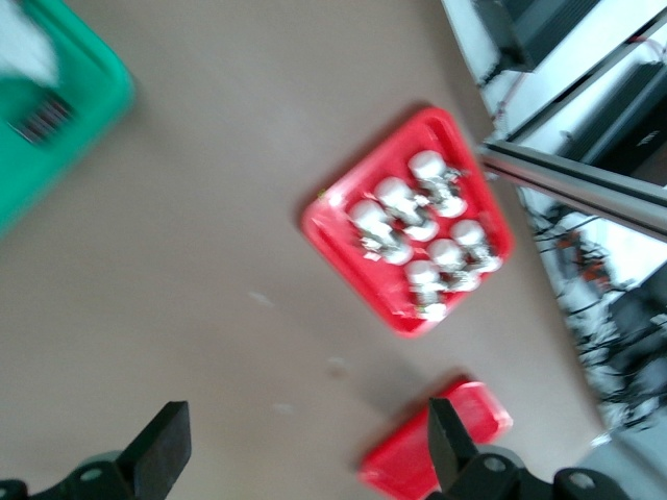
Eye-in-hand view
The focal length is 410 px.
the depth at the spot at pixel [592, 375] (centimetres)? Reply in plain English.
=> I'd estimate 108.7 centimeters.
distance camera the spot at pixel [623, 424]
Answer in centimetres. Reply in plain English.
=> About 126.0 centimeters from the camera.
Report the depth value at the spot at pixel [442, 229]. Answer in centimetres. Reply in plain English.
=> 67.5 centimeters, roughly.
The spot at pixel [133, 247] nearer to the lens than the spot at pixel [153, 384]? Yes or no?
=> yes
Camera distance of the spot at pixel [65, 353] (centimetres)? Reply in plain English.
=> Looks like 54.1 centimeters.
